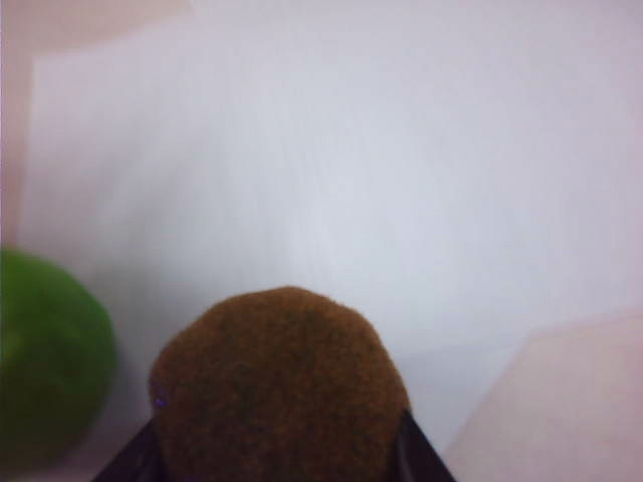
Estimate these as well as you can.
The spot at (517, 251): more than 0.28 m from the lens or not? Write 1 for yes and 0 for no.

0

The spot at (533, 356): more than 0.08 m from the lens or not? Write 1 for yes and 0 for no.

1

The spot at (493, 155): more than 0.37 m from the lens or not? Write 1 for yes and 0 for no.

0

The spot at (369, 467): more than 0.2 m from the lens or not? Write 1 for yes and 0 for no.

0

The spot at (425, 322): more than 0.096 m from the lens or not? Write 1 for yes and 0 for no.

1

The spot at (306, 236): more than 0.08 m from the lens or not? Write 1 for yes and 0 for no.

1

